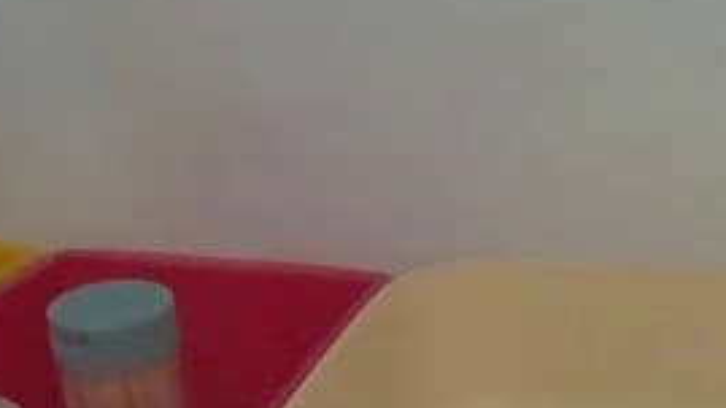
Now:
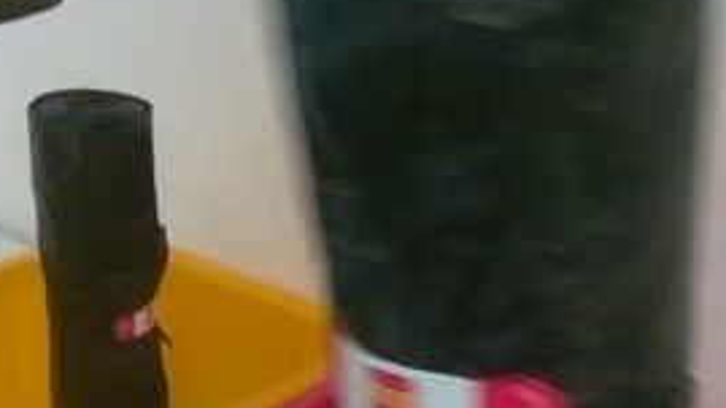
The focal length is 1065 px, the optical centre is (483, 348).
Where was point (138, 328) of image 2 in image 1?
out of view
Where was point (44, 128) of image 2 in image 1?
out of view
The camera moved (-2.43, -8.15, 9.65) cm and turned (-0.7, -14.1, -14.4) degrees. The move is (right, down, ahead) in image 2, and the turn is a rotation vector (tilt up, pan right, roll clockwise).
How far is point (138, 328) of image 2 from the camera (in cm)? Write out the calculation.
In image 1: out of view, so can't triangulate
Estimated depth ≈ 38.3 cm
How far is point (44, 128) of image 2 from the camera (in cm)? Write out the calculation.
In image 1: out of view, so can't triangulate
Estimated depth ≈ 33.7 cm
